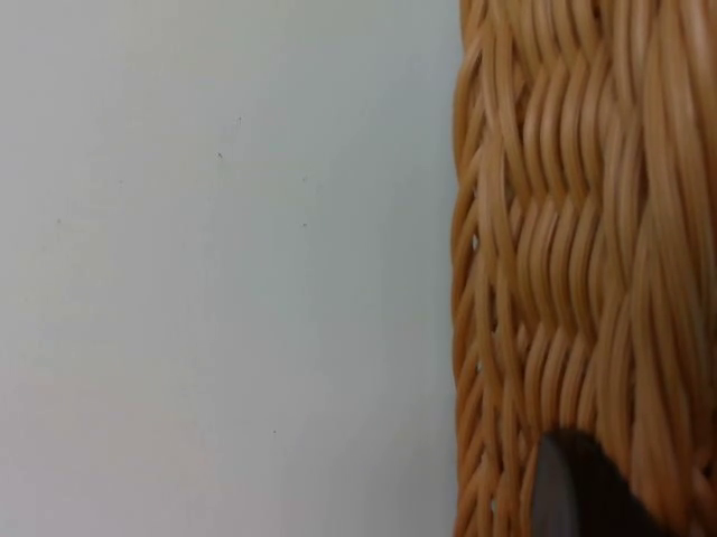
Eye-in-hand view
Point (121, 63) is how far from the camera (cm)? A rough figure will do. 20 centimetres or so.
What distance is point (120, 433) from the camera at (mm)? I'd estimate 209 millimetres.
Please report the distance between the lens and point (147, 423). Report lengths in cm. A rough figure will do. It's about 21 centimetres away.
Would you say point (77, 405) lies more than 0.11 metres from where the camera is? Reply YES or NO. YES
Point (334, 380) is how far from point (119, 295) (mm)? About 79 millimetres apart.
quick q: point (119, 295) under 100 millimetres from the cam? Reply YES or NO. NO
